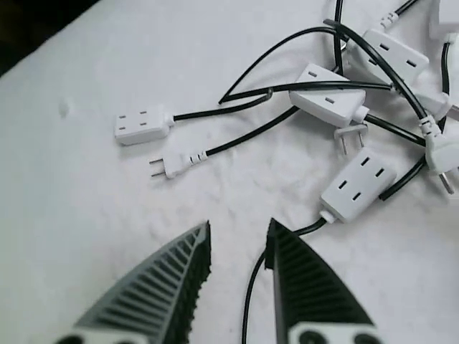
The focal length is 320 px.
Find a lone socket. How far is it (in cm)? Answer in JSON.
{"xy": [144, 125], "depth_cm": 29.4}
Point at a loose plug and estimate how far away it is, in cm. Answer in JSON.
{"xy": [173, 165], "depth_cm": 28.5}
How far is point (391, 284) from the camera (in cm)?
21.3
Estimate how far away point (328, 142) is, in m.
0.25
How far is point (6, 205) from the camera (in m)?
0.35
